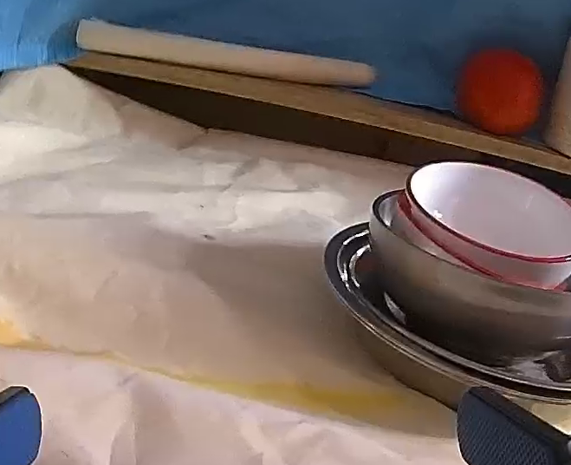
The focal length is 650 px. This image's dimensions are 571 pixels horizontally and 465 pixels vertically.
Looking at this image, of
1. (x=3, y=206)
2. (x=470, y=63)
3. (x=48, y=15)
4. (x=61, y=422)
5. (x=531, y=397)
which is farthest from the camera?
(x=470, y=63)

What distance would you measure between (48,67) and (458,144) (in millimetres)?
317

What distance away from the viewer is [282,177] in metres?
0.477

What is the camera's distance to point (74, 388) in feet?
0.605

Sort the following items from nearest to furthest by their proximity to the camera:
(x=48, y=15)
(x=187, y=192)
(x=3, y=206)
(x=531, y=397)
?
(x=531, y=397) < (x=3, y=206) < (x=187, y=192) < (x=48, y=15)

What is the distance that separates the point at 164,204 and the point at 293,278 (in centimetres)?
9.9

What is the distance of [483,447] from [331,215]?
1.004 ft

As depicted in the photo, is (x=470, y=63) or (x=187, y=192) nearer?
(x=187, y=192)

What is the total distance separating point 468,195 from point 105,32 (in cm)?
30.0

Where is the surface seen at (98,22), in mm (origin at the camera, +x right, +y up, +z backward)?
(-139, 158, -456)

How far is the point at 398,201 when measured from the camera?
288 mm

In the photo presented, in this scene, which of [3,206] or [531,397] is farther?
[3,206]

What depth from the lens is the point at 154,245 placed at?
0.314 m

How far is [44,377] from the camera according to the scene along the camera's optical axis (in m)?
0.185

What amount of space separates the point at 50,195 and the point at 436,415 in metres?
0.234

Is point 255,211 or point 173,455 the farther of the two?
point 255,211

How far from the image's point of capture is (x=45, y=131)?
440 millimetres

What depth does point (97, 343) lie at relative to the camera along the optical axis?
234 mm

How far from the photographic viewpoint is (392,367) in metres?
0.253

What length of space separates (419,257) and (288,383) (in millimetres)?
70

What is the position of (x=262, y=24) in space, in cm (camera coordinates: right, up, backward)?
(-1.8, 16.9, -51.1)

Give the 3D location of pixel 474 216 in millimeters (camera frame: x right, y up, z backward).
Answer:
(87, 7, -292)

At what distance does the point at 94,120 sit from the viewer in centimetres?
48.3
